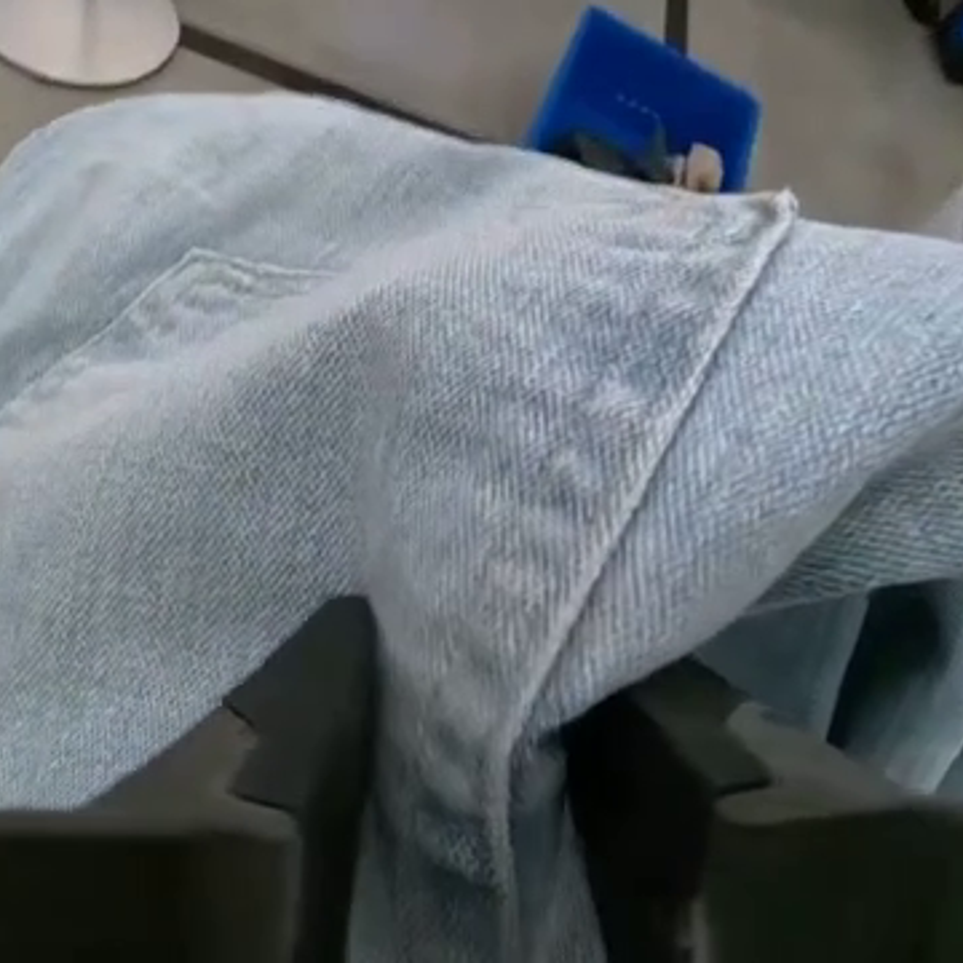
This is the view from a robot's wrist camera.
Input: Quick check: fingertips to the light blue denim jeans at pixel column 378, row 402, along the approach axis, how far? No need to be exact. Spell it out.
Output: six millimetres
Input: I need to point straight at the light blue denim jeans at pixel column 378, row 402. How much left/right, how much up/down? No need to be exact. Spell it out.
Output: left by eight millimetres, up by twenty-eight millimetres
